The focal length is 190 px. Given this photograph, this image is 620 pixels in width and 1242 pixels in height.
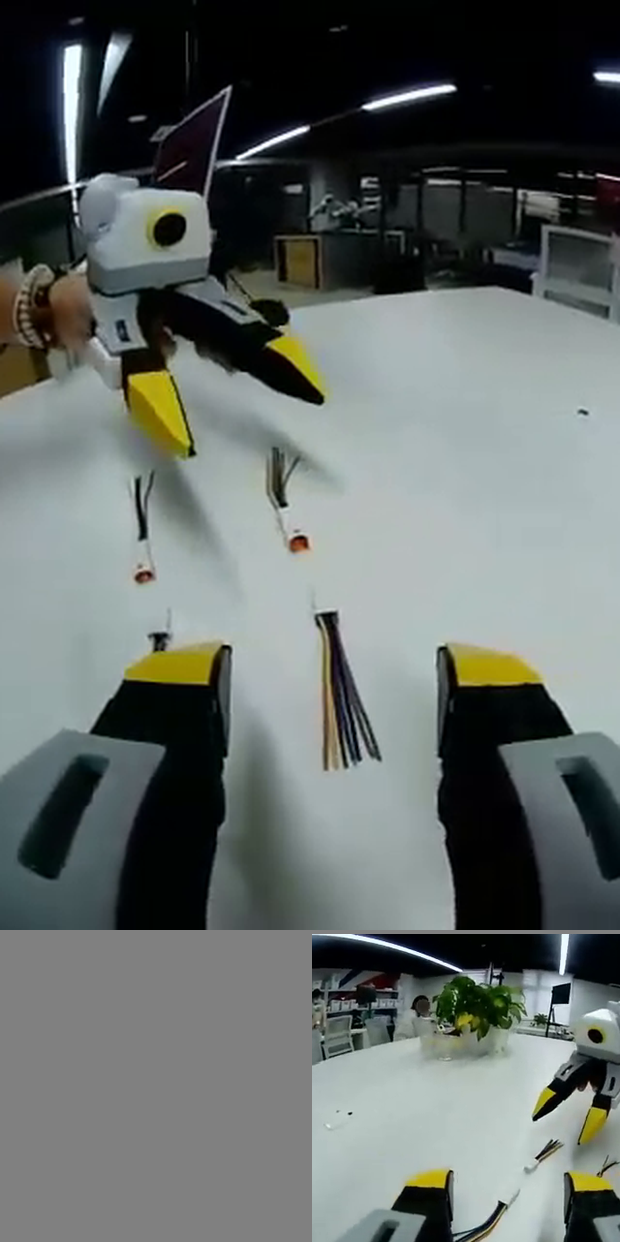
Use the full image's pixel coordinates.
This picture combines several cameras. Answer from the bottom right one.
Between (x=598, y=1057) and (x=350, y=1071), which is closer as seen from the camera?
(x=598, y=1057)

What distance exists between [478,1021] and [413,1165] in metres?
0.544

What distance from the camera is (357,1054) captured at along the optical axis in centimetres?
80.3

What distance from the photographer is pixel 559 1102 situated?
0.781 ft

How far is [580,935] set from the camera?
7.004ft

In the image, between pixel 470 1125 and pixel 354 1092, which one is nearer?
pixel 470 1125

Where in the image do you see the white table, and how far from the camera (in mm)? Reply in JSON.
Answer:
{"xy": [362, 1095], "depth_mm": 379}

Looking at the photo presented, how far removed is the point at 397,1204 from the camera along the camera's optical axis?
0.074 metres

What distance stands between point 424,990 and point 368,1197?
6924mm

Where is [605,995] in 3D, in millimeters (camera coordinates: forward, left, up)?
(3835, -3811, 2735)

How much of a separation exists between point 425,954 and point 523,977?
2995mm

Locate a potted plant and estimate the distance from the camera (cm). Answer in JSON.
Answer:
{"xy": [477, 1010], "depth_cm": 63.9}

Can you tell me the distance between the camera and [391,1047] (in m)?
0.938

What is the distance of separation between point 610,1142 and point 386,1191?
0.310m

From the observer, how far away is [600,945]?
7.240 ft

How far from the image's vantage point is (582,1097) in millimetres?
376

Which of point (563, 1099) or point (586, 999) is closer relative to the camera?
point (563, 1099)

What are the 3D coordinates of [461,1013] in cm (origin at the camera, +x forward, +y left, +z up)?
(62.8, 2.3, 25.5)

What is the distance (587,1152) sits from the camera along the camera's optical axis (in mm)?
208
